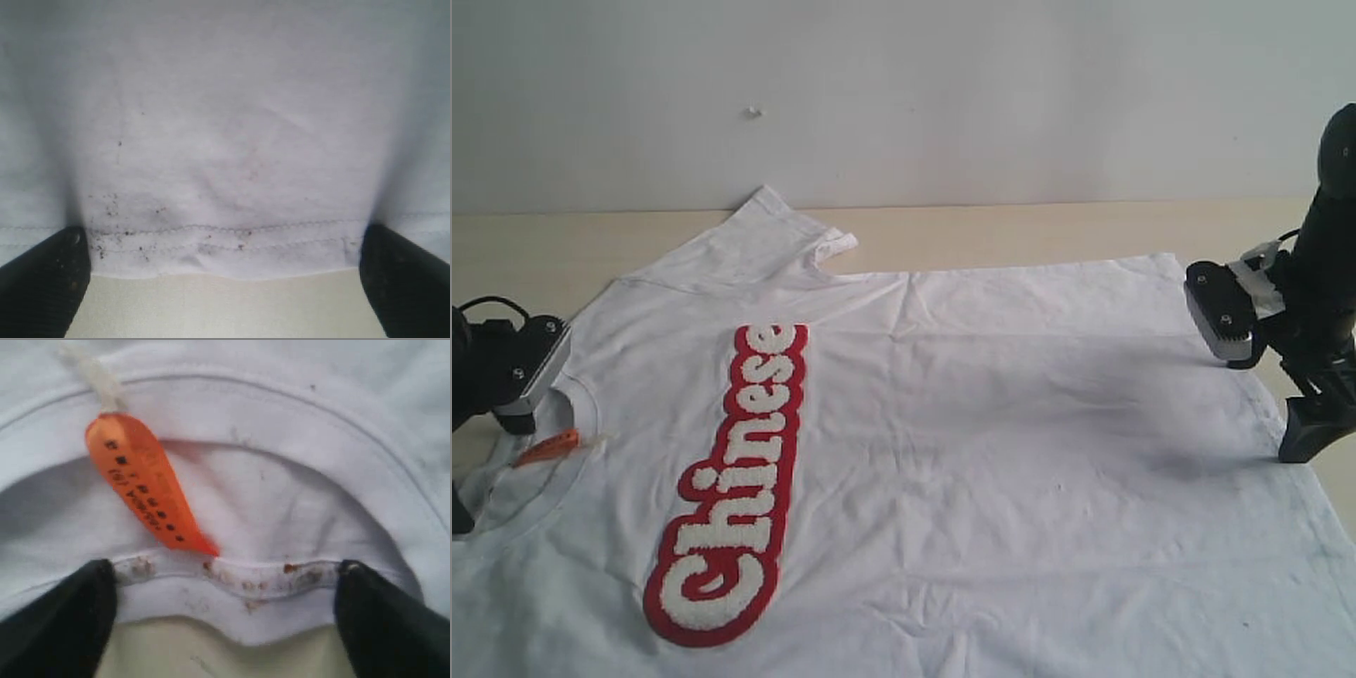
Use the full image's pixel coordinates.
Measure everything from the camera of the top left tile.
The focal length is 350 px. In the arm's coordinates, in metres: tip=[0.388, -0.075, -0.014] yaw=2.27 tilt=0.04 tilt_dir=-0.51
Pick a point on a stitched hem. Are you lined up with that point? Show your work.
Stitched hem: at (225, 243)
Going straight down, the gripper lands at: (228, 246)
Gap right in the image ≈ -0.001 m
Gap up in the image ≈ 0.000 m
Image right, in the arm's axes = (cos(yaw), sin(yaw)) = (cos(2.27), sin(2.27)) = (-0.644, 0.765)
Image up, in the arm's axes = (-sin(yaw), cos(yaw)) = (-0.765, -0.644)
Move = gap right * image right + gap up * image up = -0.001 * (-0.644, 0.765) + 0.000 * (-0.765, -0.644) = (0.001, -0.001) m
Goal = tip + move = (0.388, -0.075) + (0.001, -0.001) = (0.389, -0.076) m
Distance to move = sqrt(0.001^2 + (-0.001)^2) = 0.001 m
Lined up (within 0.02 m)? 0.001 < 0.02, so yes
